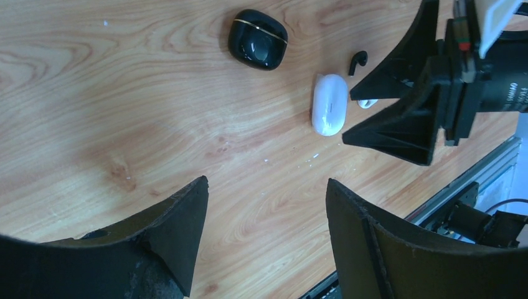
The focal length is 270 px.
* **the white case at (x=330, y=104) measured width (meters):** 0.039
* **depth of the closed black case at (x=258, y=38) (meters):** 0.226
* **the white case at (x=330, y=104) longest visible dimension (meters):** 0.068
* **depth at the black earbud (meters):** 0.312
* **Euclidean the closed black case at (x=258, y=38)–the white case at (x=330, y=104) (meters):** 0.107
